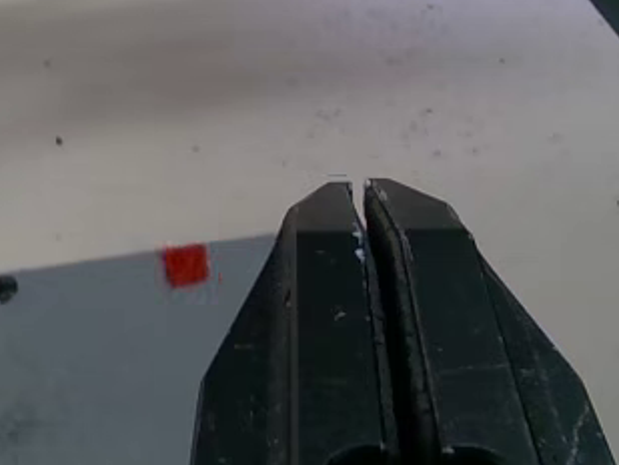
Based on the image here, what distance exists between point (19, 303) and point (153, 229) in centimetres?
8.5

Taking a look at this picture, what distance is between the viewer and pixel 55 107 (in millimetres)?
284

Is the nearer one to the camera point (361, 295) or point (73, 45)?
point (361, 295)

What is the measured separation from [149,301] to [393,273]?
98 millimetres

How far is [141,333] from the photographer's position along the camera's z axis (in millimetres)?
158

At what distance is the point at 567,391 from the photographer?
0.067 m

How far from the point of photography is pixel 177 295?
16.3 cm

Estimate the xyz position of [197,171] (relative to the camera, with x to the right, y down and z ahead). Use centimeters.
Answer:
(-3.7, -2.1, 26.2)

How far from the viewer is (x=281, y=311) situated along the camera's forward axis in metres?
0.071

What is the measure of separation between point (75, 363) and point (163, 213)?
10.2 cm

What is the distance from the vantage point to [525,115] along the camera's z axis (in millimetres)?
273

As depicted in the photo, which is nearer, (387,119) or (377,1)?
(387,119)

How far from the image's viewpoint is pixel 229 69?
0.295 metres

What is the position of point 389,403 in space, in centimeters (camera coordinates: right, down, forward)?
(0.6, 1.3, 6.5)

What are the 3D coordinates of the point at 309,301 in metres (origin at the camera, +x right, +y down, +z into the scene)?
(0.000, 0.006, 0.070)

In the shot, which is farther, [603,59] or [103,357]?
[603,59]

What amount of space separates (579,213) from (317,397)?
20.1cm

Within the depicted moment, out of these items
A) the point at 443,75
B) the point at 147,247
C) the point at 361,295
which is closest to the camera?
the point at 361,295

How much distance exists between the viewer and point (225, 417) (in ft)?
0.209

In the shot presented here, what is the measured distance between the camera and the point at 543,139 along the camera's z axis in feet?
0.870

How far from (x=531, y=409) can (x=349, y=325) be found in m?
0.016

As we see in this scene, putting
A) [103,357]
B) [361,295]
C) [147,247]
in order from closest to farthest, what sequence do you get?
[361,295]
[103,357]
[147,247]

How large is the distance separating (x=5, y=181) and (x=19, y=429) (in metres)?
0.136
